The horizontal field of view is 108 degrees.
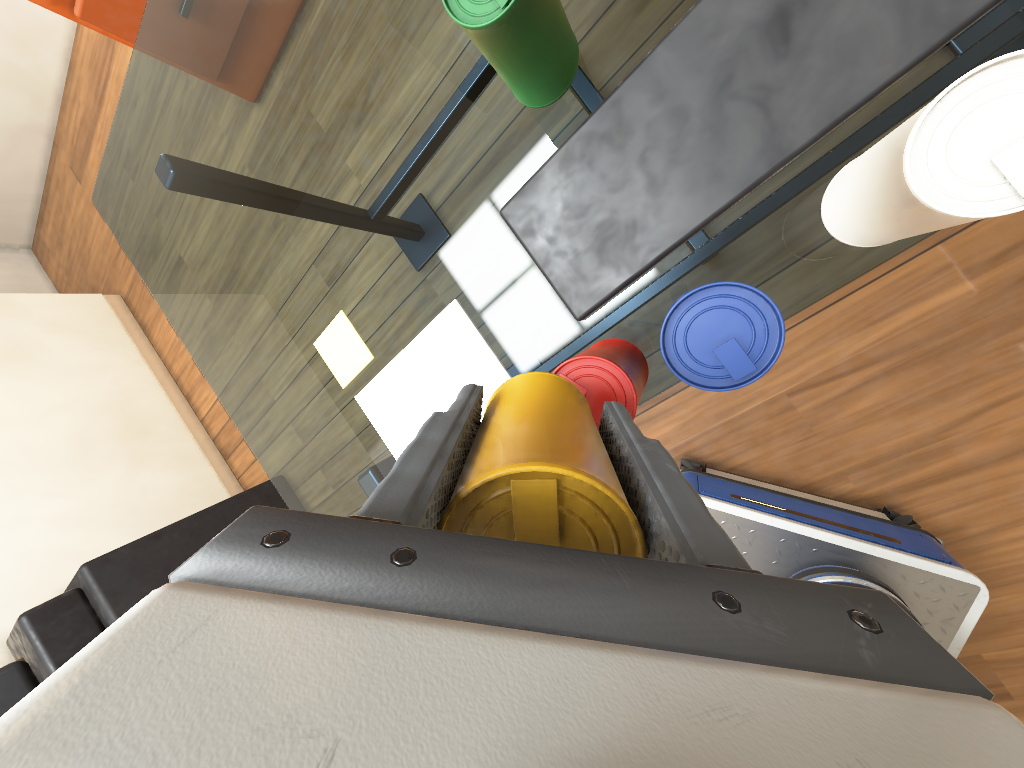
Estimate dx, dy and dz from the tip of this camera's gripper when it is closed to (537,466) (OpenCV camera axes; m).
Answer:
(-0.009, 0.008, -0.099)

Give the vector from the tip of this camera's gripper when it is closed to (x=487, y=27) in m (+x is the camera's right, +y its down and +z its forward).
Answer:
(-0.032, -0.252, 0.038)

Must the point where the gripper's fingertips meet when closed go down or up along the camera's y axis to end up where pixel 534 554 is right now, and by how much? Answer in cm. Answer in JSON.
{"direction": "down", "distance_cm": 1.7}

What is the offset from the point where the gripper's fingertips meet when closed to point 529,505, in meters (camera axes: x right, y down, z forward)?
(-0.011, 0.021, -0.094)

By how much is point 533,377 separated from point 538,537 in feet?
0.358

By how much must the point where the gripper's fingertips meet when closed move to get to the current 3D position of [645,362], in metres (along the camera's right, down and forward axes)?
(0.112, -0.037, 0.148)

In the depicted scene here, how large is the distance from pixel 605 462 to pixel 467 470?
50mm

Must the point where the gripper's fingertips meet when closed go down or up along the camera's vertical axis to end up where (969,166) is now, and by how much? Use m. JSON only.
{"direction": "up", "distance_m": 0.119}

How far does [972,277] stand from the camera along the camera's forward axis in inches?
30.51

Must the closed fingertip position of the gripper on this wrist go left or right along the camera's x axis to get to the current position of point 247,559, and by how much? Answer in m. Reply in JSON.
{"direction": "left", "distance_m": 0.062}

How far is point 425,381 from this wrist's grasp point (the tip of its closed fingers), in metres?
0.292

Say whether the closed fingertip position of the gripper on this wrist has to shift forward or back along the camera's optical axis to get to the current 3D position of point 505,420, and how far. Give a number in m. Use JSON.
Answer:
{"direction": "back", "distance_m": 0.052}

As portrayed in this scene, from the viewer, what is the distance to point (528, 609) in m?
0.060

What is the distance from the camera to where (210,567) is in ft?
0.202

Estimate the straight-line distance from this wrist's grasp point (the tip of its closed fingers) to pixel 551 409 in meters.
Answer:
0.048

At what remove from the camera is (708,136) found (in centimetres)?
29.3

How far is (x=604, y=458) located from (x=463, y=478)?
0.171 ft

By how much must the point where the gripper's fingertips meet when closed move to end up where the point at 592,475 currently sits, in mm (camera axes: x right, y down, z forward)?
(8, 11, -96)

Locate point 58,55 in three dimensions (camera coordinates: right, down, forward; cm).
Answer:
(-221.3, -160.3, 181.3)

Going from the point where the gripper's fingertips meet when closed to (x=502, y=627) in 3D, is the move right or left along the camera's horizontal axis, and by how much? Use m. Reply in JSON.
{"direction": "left", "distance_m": 0.018}
